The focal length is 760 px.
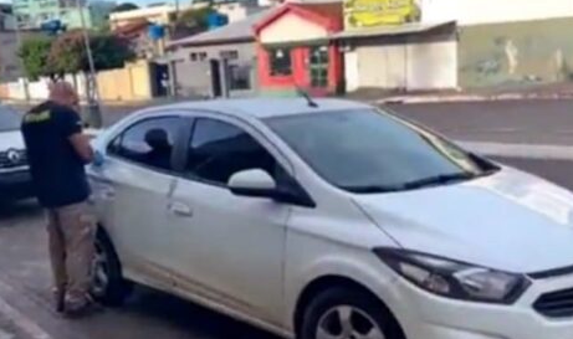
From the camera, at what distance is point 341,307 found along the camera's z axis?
3882 millimetres

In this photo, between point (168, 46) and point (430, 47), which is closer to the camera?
point (430, 47)

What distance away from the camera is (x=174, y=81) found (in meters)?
48.9

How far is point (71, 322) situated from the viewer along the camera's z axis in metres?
5.66

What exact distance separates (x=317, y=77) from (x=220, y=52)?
26.3 feet

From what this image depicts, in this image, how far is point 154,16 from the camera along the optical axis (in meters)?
78.1

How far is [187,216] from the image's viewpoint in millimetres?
4875

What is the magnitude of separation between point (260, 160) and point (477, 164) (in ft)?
4.71

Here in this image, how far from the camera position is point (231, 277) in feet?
14.9

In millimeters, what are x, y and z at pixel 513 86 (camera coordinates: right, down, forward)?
(9649, -3525, 32318)

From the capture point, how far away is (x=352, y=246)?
3785mm

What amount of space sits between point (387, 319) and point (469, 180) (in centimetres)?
117

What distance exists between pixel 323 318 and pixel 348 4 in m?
37.1

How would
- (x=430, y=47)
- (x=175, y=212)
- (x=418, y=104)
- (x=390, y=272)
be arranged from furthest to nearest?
(x=430, y=47), (x=418, y=104), (x=175, y=212), (x=390, y=272)

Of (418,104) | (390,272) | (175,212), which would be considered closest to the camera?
(390,272)

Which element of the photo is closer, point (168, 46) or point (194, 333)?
point (194, 333)

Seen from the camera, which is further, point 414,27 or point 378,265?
point 414,27

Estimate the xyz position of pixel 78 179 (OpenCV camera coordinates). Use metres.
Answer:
(-1.57, 0.08, 5.72)

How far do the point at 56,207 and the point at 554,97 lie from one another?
24.4 meters

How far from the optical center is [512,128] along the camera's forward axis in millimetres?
18113

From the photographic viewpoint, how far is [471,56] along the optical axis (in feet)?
111

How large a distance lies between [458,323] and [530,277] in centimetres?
39

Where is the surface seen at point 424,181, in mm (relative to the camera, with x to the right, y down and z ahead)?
(788, 72, 4325)
